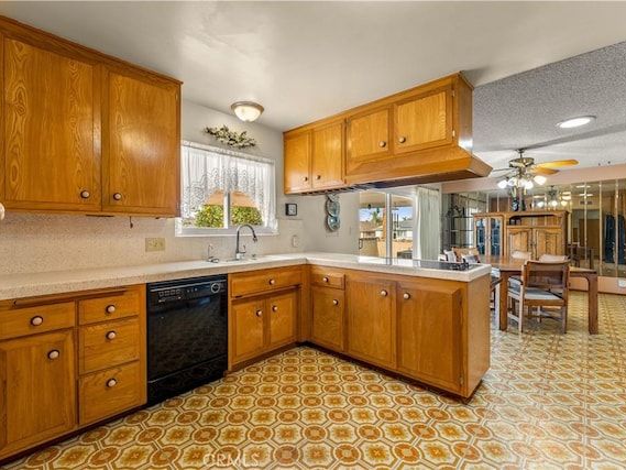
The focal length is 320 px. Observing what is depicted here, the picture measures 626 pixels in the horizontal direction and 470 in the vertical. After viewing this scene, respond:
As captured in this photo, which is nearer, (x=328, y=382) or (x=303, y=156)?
(x=328, y=382)

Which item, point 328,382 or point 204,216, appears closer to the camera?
point 328,382

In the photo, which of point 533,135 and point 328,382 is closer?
point 328,382

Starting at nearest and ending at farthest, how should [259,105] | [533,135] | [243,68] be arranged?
1. [243,68]
2. [259,105]
3. [533,135]

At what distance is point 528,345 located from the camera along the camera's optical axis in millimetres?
3449

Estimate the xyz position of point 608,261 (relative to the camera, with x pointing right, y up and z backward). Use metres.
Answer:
(5.54, -0.50, -6.31)

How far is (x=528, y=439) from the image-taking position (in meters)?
1.89

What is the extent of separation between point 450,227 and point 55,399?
785 centimetres

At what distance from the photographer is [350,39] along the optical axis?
6.49ft

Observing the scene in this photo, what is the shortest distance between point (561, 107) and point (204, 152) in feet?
11.5

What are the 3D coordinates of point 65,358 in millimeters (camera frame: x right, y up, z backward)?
(-1355, -674, -1695)

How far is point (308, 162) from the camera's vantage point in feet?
11.4

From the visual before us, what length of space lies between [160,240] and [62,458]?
4.96 ft

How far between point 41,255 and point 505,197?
8.11m

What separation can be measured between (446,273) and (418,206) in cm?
483

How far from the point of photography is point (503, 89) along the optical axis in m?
2.94

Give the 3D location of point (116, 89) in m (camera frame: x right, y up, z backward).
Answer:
(-1.34, 0.98, -2.12)

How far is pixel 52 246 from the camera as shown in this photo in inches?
81.0

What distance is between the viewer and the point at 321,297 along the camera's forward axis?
10.0 ft

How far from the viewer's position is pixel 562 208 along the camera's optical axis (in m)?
6.56

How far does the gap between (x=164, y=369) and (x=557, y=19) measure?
10.4 feet

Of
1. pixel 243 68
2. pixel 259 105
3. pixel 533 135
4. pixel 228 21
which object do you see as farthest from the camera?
pixel 533 135

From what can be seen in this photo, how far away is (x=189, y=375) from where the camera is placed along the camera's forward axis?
2.28m
